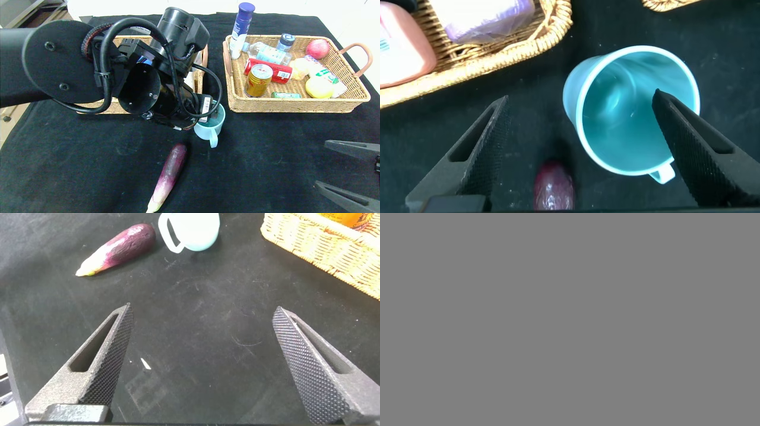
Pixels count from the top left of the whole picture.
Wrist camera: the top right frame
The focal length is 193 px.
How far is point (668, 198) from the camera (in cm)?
25.1
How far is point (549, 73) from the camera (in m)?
0.193
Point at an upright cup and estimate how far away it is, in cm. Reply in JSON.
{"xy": [632, 109], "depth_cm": 17.5}
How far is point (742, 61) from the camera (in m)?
0.236
